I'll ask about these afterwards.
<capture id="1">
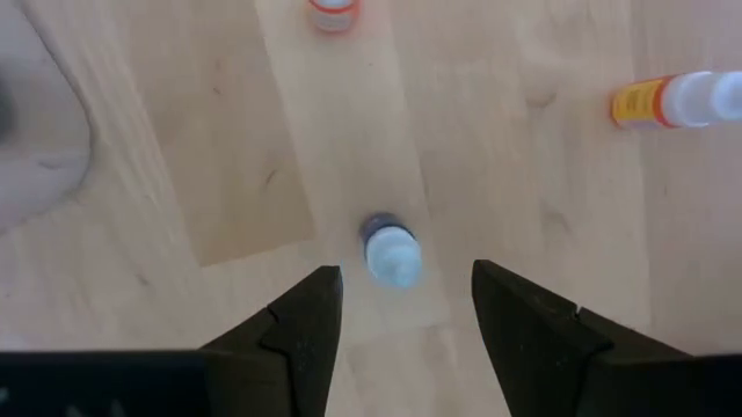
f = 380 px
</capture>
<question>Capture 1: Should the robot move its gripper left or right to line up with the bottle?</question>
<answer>right</answer>
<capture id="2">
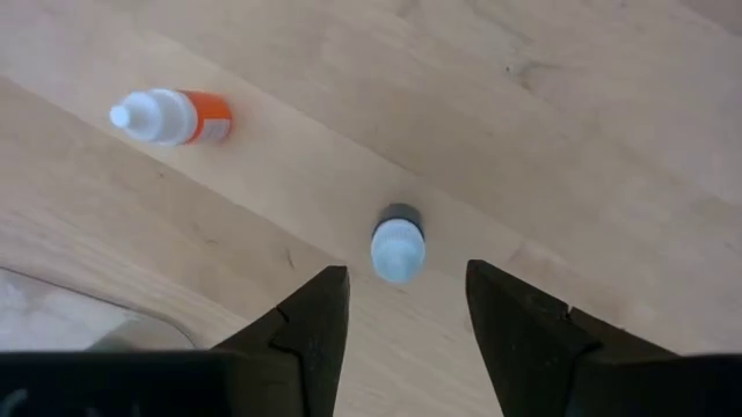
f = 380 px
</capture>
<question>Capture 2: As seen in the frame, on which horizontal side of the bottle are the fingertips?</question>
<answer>right</answer>
